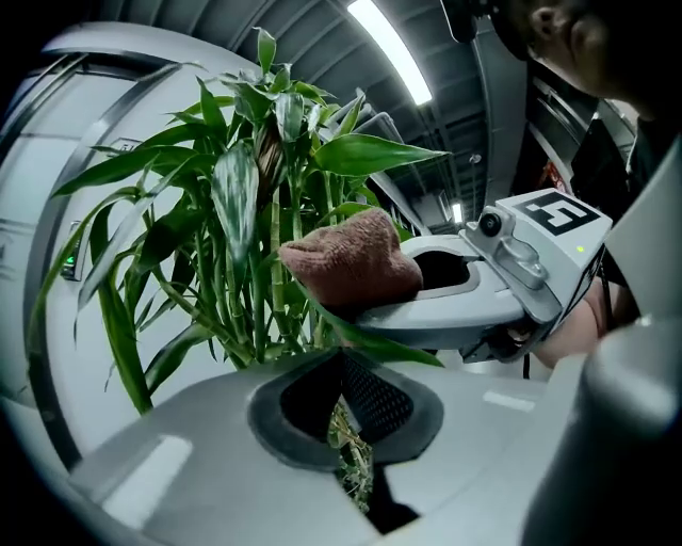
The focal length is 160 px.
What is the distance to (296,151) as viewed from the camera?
0.549ft

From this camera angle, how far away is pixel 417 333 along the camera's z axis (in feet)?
0.244

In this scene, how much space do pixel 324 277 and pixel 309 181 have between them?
0.928 feet

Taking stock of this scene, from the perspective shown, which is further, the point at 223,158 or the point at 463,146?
the point at 463,146

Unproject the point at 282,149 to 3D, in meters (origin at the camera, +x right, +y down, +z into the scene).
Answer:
(-0.067, -0.139, 0.155)

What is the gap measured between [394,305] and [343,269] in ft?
0.127

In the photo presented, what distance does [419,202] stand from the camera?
2.872 m

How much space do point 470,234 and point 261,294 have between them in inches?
9.24

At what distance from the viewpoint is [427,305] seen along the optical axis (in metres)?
0.080

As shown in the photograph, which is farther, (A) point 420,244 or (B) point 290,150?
(B) point 290,150

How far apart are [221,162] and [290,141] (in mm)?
79

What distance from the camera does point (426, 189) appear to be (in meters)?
2.640

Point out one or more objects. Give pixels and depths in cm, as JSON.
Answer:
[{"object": "cloth", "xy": [351, 267], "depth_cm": 6.6}]

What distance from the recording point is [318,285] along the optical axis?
6.9cm

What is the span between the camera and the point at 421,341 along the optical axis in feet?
0.258

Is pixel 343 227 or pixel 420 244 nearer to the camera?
pixel 343 227

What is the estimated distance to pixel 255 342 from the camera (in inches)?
8.56

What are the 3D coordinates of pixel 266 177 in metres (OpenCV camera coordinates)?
(-0.084, -0.105, 0.158)
